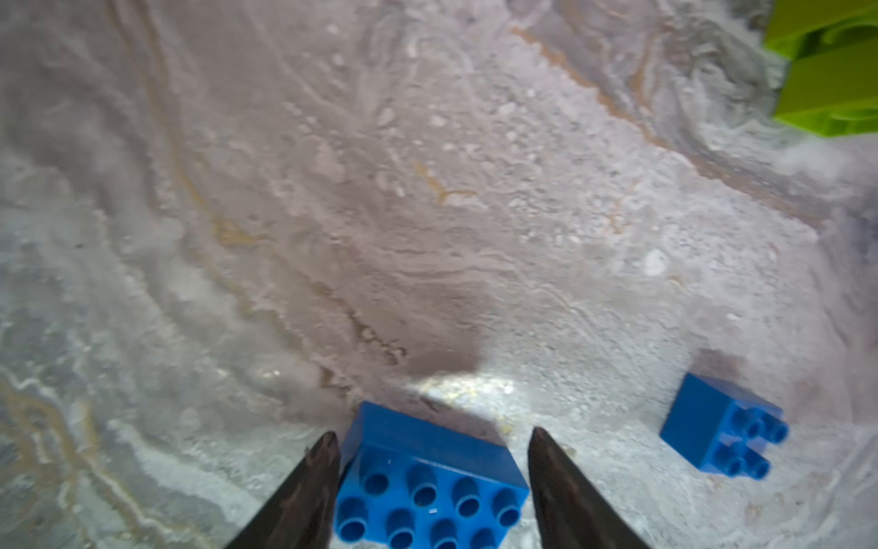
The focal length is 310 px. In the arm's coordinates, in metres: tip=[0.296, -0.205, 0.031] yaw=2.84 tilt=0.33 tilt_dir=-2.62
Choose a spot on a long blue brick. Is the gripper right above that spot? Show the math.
Long blue brick: pixel (428, 479)
Where the gripper would land: (424, 403)
Error right in the picture ≈ -0.004 m
Error up in the picture ≈ -0.008 m
Picture right, in the arm's axes = (cos(yaw), sin(yaw)) = (cos(2.84), sin(2.84)) = (-0.955, 0.297)
Picture up, in the arm's axes = (-sin(yaw), cos(yaw)) = (-0.297, -0.955)
Move = error right × picture right + error up × picture up = -0.004 × (-0.955, 0.297) + (-0.008) × (-0.297, -0.955) = (0.006, 0.006) m
Goal = tip + move = (0.296, -0.205) + (0.006, 0.006) = (0.302, -0.199) m
Distance to move = √(0.006² + 0.006²) = 0.008 m
Lined up (within 0.02 m)? 0.008 < 0.02, so yes
